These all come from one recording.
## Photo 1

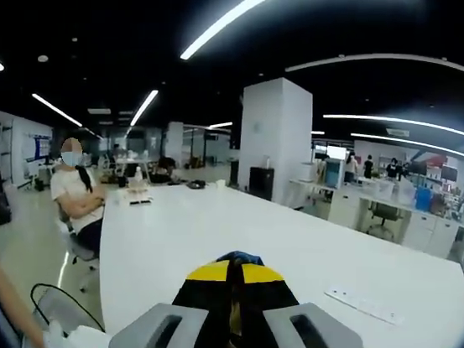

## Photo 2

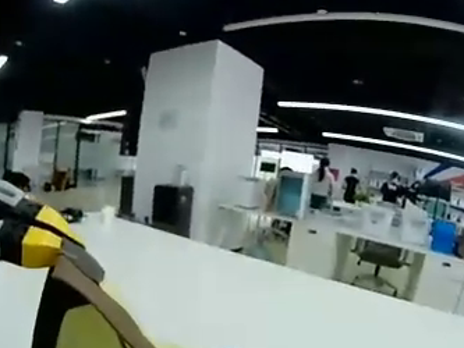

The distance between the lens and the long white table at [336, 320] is 2.3 feet.
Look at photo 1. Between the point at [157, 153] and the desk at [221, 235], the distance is 21.6 feet.
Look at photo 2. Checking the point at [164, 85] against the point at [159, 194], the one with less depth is the point at [159, 194].
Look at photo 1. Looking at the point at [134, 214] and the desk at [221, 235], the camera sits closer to the desk at [221, 235].
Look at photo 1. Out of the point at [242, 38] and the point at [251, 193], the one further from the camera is the point at [251, 193].
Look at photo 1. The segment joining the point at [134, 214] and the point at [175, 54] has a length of 9.3 feet.
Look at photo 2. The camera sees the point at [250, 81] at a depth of 11.6 feet.
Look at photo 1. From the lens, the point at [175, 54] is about 8.1 feet away.
